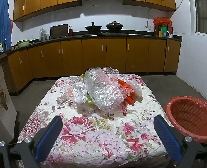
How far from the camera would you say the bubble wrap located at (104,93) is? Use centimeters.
Approx. 39.4 cm

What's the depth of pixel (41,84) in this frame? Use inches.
Approx. 73.4 in

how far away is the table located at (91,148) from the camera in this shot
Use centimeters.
Approx. 26.5 cm

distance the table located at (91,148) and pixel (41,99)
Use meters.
Approx. 1.451 m

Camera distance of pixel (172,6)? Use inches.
Approx. 60.2 in

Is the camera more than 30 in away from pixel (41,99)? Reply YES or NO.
YES

